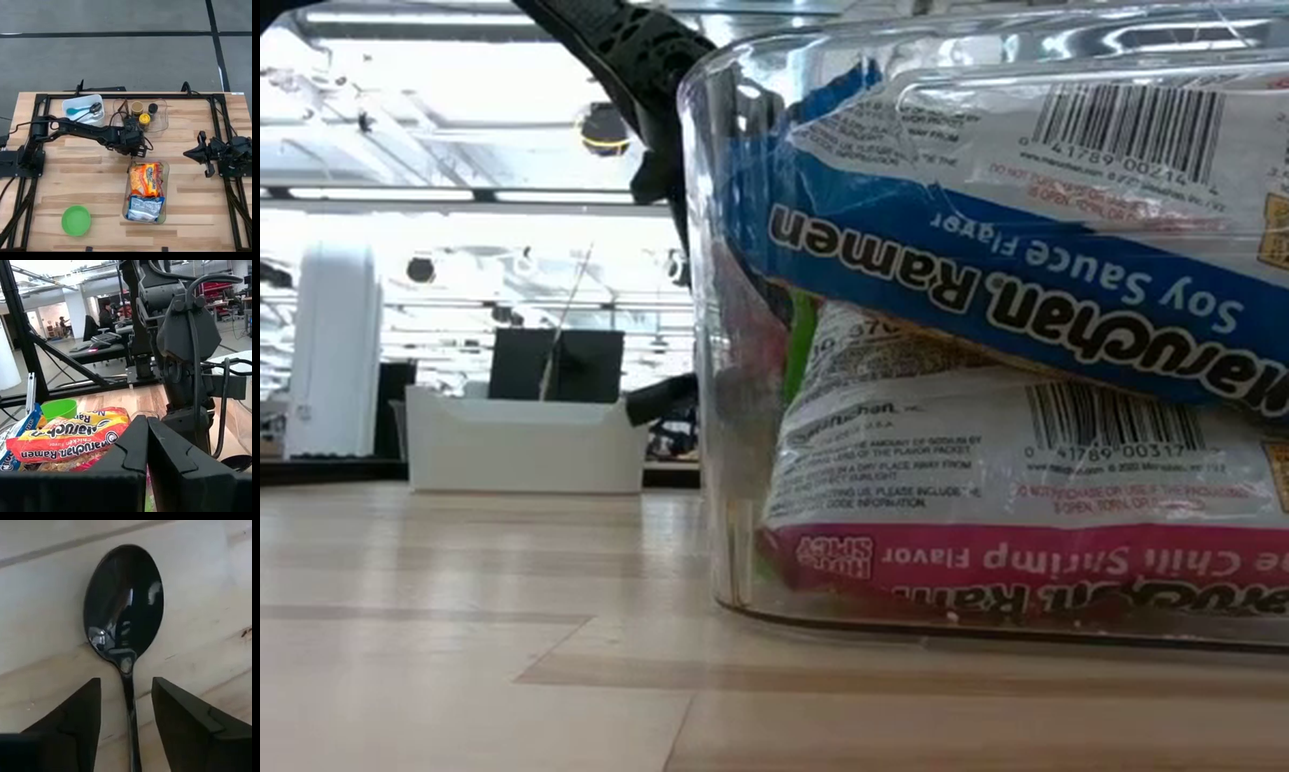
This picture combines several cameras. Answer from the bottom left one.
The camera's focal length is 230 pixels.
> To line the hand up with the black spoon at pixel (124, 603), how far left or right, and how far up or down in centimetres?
left: 0.4 cm, then up: 4.0 cm
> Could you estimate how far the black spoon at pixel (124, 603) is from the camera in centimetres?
10.0 cm
